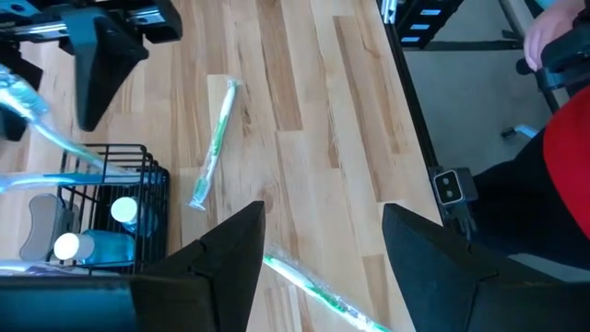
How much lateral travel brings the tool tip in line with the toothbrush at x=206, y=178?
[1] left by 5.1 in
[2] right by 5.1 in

1

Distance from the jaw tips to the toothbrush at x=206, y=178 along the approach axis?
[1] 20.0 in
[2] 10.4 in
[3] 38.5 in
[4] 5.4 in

2

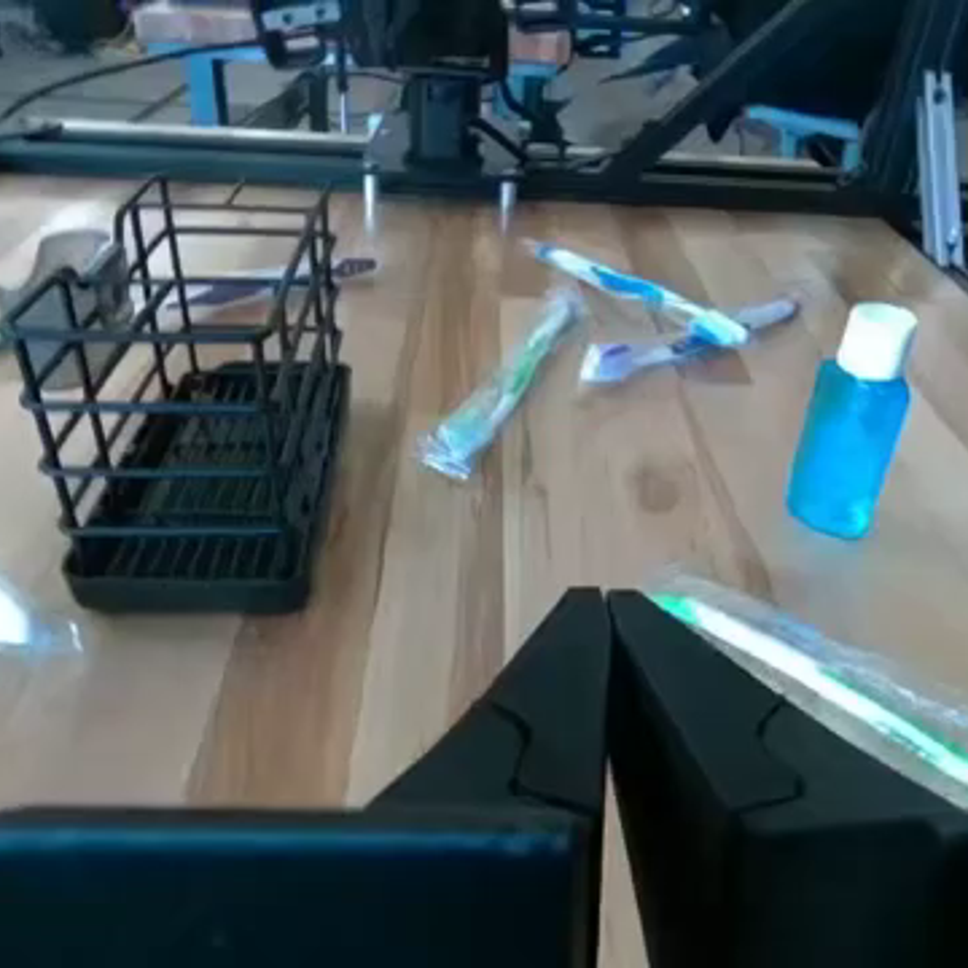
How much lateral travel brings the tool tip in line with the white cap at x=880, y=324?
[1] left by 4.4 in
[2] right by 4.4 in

2

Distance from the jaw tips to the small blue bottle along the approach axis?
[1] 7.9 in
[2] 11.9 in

1

